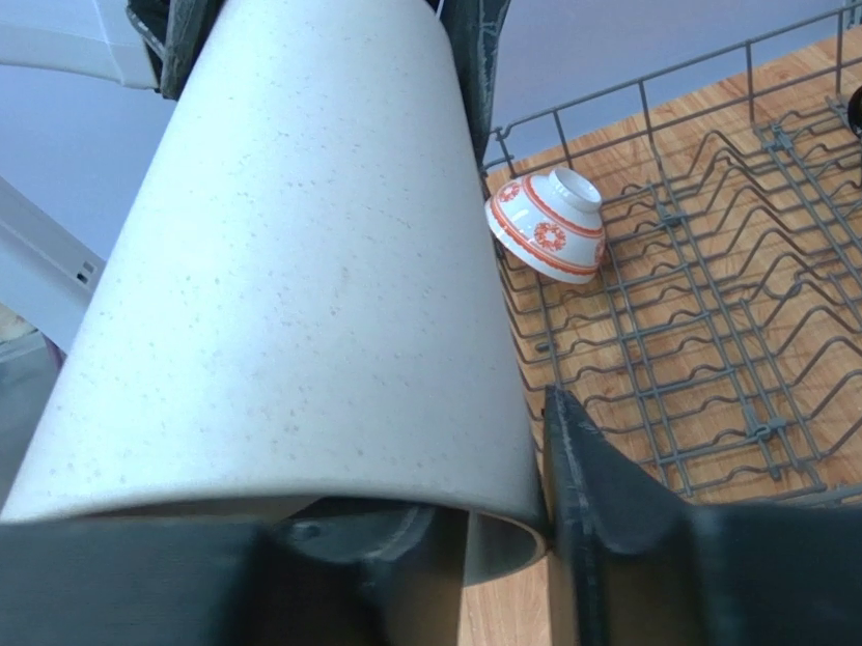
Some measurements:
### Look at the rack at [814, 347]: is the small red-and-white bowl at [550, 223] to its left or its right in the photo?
left

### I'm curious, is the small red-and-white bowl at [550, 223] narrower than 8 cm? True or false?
false

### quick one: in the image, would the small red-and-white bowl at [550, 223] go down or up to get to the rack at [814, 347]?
down

